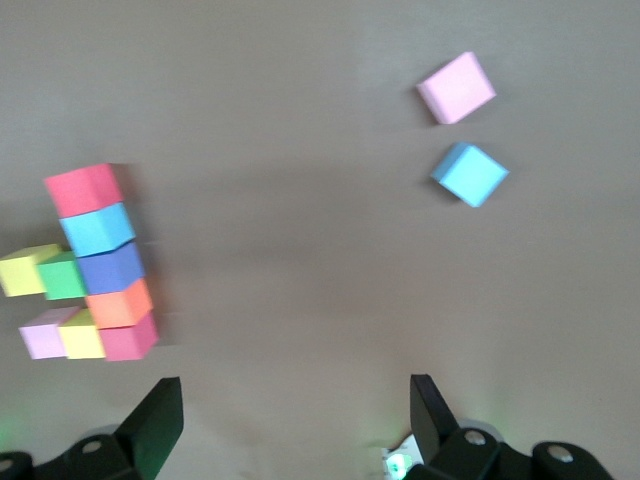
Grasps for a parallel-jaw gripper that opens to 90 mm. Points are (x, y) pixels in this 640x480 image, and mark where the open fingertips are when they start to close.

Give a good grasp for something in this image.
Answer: [[460, 204], [473, 140]]

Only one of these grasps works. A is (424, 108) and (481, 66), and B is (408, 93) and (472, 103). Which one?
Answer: A

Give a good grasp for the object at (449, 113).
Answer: [[446, 126], [460, 51]]

